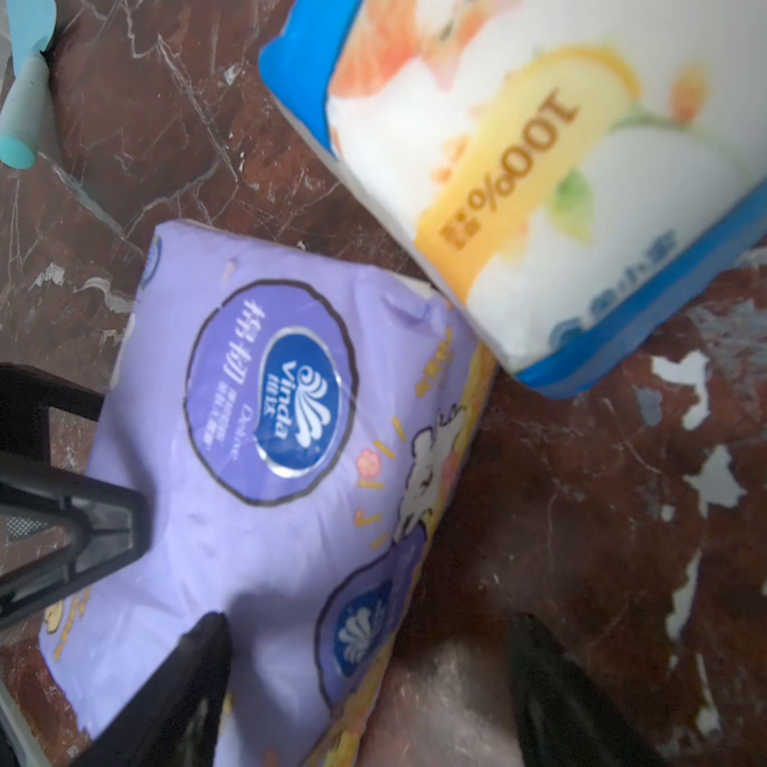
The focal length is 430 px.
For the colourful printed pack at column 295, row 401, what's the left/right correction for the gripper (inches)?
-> Left by 0.6 in
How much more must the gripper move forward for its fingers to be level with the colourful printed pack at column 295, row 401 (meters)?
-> 0.016 m
